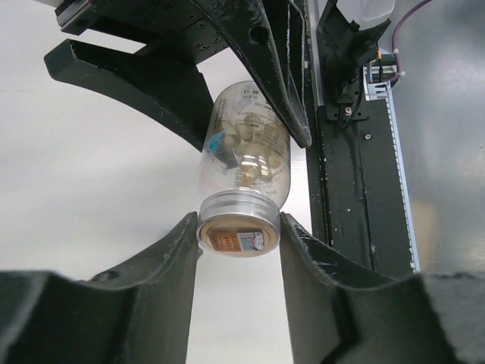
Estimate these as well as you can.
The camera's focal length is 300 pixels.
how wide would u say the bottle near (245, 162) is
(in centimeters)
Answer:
5.0 cm
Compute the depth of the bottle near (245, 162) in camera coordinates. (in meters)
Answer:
0.147 m
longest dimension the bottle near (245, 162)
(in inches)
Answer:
4.0 in
